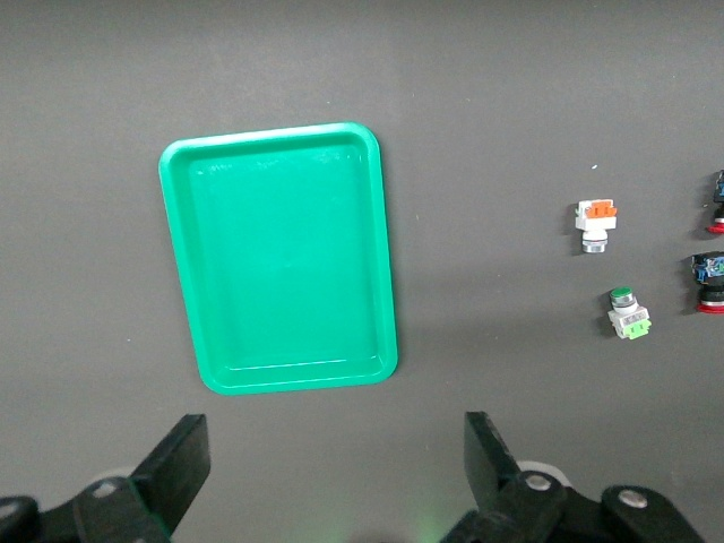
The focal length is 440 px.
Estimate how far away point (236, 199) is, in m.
0.553
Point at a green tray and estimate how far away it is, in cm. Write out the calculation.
Pixel: (277, 223)
Edges: (266, 131), (293, 389)
Span in pixels = √((293 − 266)² + (389 − 131)²) = 259 px
Real span ≈ 33.1 cm
Distance = focal length × real span ÷ span in pixels = 440 × 33.1 ÷ 259 = 56.2 cm
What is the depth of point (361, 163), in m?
0.536
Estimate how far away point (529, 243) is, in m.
0.565
